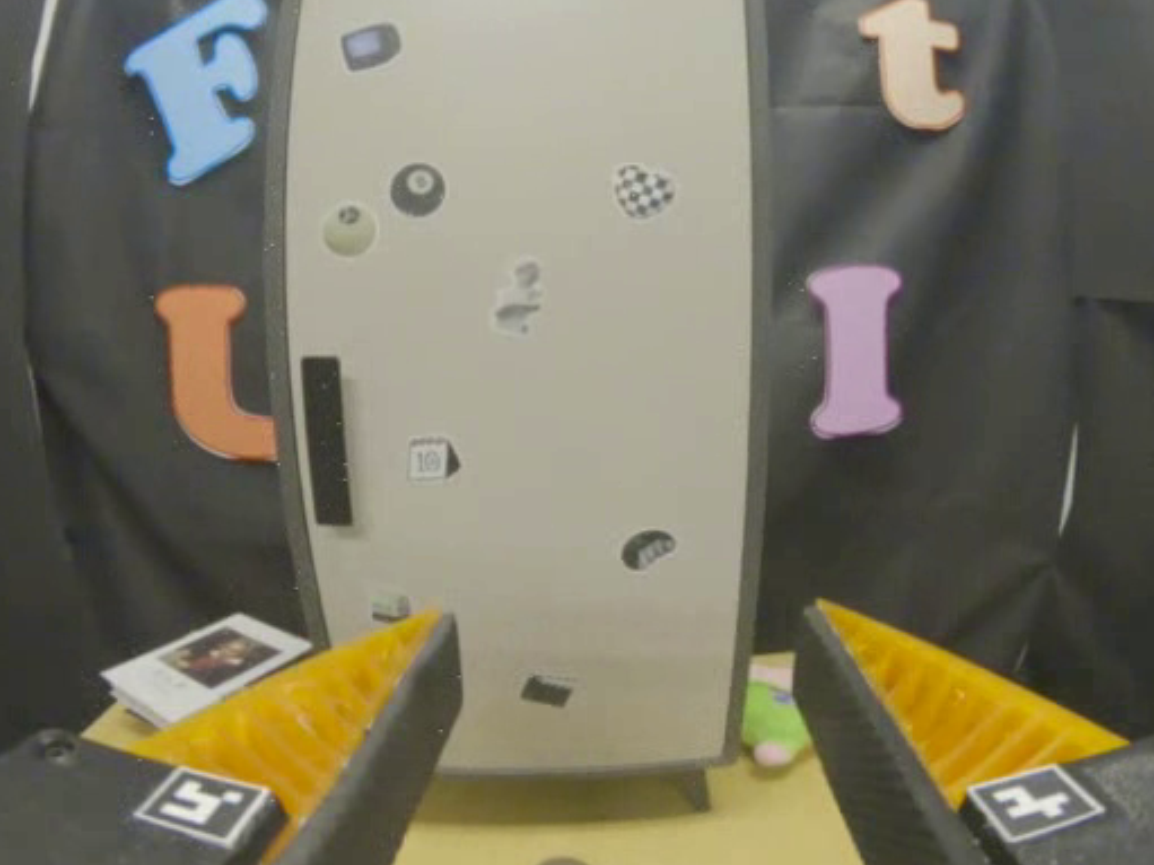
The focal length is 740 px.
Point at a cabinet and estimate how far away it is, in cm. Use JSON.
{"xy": [522, 360], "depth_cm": 55.5}
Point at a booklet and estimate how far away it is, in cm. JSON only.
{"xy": [208, 667], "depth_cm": 76.0}
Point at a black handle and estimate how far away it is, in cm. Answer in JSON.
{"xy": [328, 439], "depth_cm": 54.7}
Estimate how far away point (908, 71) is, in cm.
112.3
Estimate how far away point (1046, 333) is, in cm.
118.2
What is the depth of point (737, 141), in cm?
55.0
